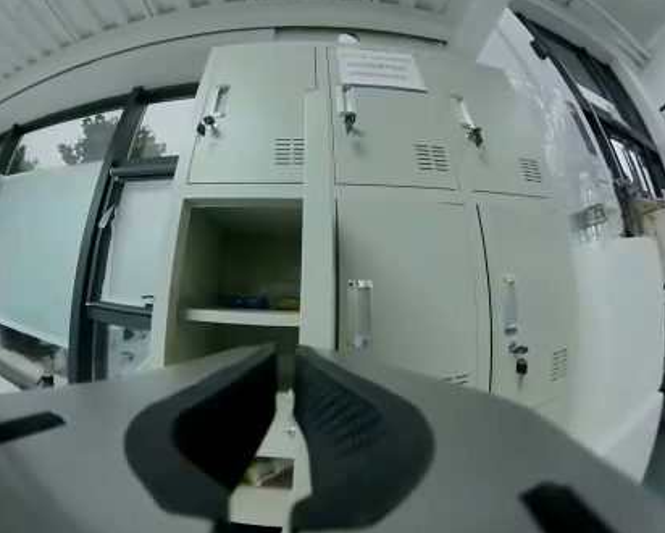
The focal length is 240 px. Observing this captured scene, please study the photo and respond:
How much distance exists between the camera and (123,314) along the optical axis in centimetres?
96.7

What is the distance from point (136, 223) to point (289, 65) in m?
1.19

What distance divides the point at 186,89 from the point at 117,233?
3.637 ft

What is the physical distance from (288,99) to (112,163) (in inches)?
53.72

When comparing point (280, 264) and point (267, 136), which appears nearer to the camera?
point (267, 136)

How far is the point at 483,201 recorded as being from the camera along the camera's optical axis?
0.47m

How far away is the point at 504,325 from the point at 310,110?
0.50m

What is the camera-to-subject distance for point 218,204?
421 millimetres

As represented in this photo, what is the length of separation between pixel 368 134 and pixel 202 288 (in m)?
0.50

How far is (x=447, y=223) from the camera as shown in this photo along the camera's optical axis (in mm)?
452

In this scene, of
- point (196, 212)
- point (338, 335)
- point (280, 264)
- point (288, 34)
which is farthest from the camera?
point (288, 34)

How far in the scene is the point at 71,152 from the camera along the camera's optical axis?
1.05m

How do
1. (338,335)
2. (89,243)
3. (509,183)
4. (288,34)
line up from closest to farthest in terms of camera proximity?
(338,335) < (509,183) < (89,243) < (288,34)

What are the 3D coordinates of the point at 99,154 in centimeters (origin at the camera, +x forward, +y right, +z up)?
(108.3, -157.4, 72.6)

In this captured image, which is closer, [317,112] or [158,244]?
[317,112]

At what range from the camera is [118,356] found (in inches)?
41.87

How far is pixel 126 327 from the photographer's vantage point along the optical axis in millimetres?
978

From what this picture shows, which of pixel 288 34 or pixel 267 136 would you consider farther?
pixel 288 34

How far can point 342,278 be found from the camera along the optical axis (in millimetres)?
412

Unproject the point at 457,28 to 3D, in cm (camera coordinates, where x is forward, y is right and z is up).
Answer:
(102.2, 84.5, 138.3)

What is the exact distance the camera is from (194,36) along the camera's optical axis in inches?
36.25

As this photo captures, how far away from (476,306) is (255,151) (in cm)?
51.4

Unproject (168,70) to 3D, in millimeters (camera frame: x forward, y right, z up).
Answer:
(1073, -1063, 1303)
